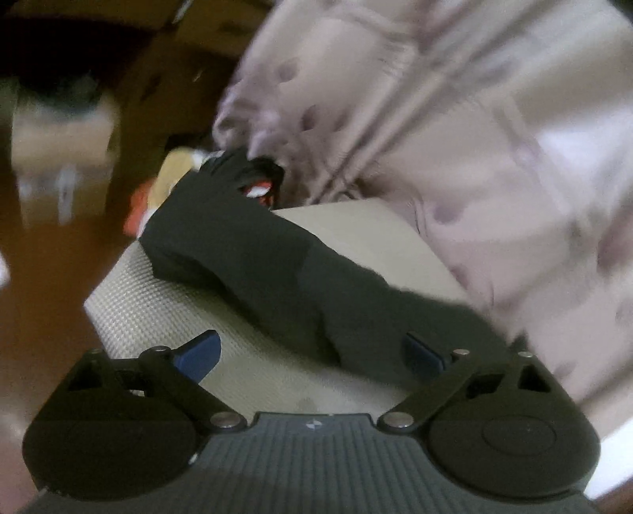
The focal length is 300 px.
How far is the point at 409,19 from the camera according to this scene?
45.4 cm

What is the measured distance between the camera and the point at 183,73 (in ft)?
1.793

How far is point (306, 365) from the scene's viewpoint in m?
0.220

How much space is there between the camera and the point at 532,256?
0.489 metres

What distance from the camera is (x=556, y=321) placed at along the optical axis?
18.45 inches

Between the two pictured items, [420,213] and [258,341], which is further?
[420,213]

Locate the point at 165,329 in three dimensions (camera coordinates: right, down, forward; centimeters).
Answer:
(-9.6, 4.3, 17.2)

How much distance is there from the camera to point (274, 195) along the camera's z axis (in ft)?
2.523

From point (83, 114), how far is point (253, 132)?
1.541ft

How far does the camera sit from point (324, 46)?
1.908 feet

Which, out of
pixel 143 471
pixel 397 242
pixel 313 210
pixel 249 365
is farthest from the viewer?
pixel 397 242

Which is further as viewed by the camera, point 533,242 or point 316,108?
point 316,108

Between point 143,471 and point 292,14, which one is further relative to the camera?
point 292,14

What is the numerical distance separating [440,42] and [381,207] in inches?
15.36

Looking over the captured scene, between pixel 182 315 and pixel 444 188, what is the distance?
1.767ft

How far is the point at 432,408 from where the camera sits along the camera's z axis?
63 mm

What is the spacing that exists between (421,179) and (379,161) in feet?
0.303

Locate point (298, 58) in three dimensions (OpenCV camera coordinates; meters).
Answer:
(-0.035, -0.511, 0.612)

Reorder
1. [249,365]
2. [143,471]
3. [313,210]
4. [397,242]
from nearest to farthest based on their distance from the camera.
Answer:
1. [143,471]
2. [249,365]
3. [313,210]
4. [397,242]

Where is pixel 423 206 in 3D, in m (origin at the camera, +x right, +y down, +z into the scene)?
(0.237, -0.120, 0.589)

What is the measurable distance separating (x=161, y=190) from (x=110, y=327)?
62.6cm

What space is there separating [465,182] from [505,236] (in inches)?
5.57

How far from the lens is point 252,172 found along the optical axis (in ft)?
2.340
